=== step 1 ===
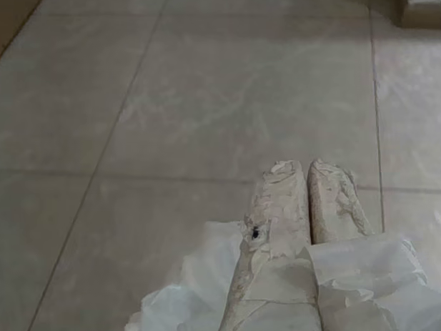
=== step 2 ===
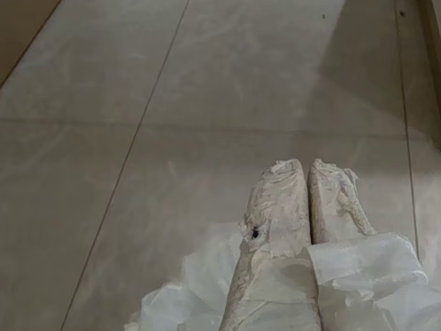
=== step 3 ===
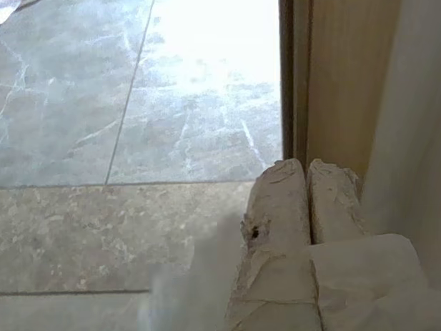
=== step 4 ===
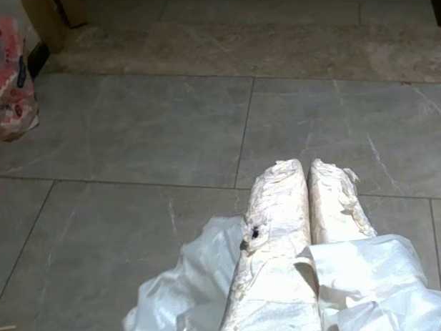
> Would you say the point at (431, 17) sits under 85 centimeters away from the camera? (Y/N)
N
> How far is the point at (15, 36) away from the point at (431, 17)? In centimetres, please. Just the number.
108.6
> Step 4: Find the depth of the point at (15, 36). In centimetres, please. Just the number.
112.9
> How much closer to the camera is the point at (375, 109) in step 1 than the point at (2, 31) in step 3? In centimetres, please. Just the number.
36.8
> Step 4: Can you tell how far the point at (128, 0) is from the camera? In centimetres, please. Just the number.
152.2
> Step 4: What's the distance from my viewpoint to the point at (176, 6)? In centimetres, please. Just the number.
147.3
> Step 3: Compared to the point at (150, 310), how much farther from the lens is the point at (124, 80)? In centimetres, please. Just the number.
41.9
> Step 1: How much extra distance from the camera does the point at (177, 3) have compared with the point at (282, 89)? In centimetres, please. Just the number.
31.0
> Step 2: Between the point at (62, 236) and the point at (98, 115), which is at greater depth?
point at (98, 115)
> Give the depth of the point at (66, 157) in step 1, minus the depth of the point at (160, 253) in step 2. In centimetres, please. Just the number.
20.2
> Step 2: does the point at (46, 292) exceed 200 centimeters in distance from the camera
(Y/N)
N
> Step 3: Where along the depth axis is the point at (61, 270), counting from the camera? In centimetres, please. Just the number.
86.5
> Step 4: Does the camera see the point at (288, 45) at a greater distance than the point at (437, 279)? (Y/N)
Y
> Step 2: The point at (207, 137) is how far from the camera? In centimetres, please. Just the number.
105.2
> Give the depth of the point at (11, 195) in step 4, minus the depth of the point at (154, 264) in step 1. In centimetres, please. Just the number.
18.4
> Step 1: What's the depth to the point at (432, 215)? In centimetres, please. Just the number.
84.8
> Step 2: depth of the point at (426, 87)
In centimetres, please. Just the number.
108.1
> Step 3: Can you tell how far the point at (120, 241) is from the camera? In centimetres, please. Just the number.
89.3
